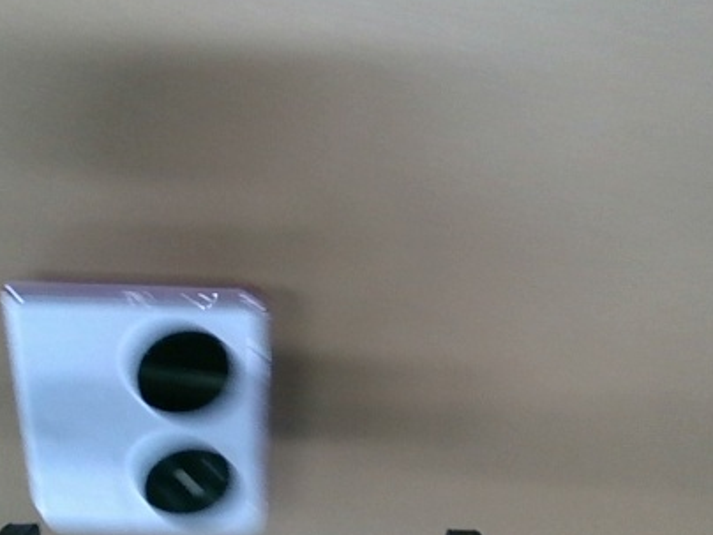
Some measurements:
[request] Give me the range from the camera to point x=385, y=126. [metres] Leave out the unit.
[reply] 0.188
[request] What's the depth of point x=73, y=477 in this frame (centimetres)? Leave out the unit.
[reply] 20.1
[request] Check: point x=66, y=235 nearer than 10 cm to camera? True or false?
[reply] False.
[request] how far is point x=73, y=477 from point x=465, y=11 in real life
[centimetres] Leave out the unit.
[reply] 17.4
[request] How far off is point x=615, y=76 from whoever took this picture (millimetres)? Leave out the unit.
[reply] 188
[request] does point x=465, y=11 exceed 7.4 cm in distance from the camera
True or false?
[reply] True.
